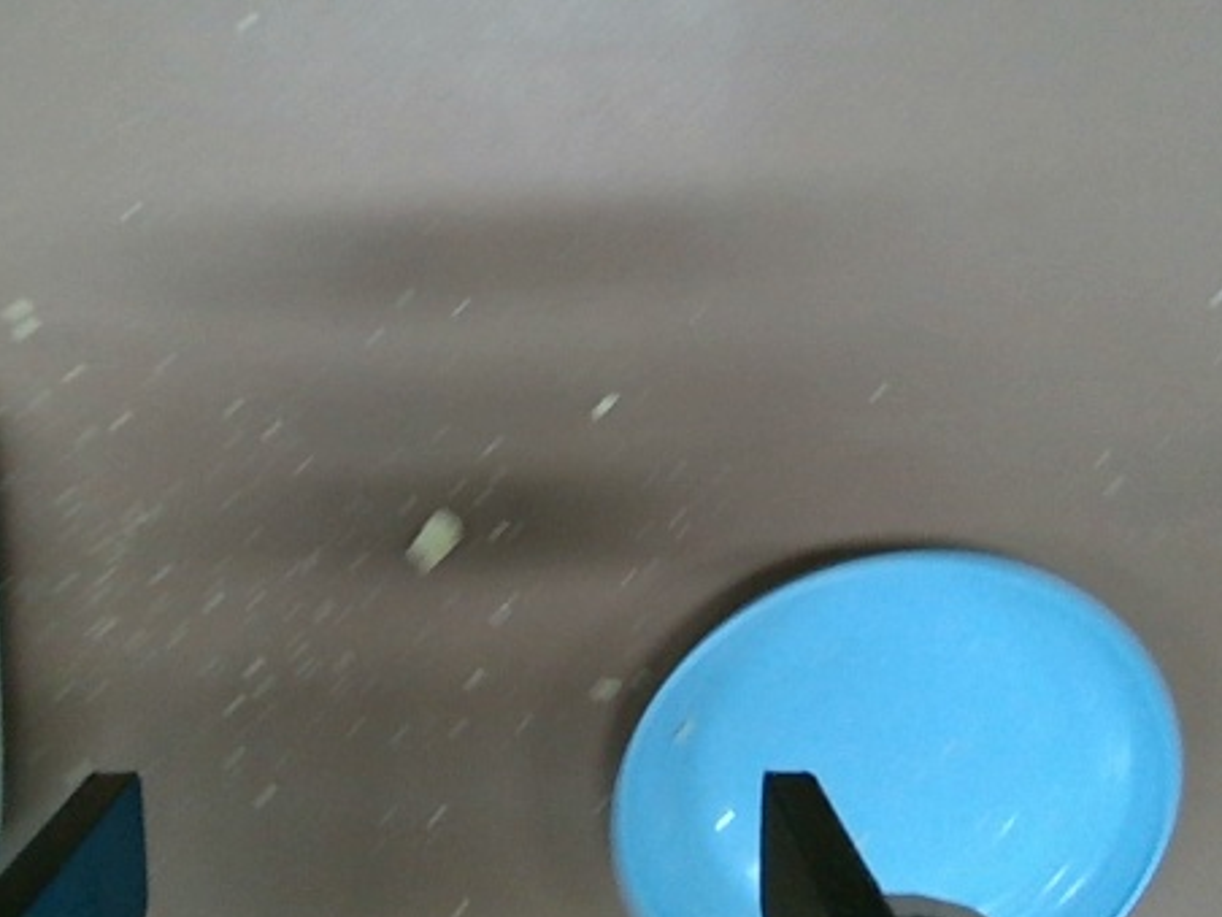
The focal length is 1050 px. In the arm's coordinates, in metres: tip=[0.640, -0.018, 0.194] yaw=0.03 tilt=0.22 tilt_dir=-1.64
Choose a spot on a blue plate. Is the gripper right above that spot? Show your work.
Blue plate: at (980, 718)
Going straight down, the gripper lands at: (504, 405)
Error right in the image ≈ 0.171 m
Error up in the image ≈ -0.118 m
Image right, in the arm's axes = (cos(yaw), sin(yaw)) = (cos(0.03), sin(0.03)) = (1.000, 0.030)
Image up, in the arm's axes = (-sin(yaw), cos(yaw)) = (-0.030, 1.000)
Move = error right × image right + error up × image up = 0.171 × (1.000, 0.030) + (-0.118) × (-0.030, 1.000) = (0.175, -0.113) m
New position = tip + move = (0.640, -0.018) + (0.175, -0.113) = (0.815, -0.131) m
Length of the move = √(0.175² + (-0.113)²) = 0.208 m
Lined up (within 0.02 m)? 0.208 ≥ 0.02, so no
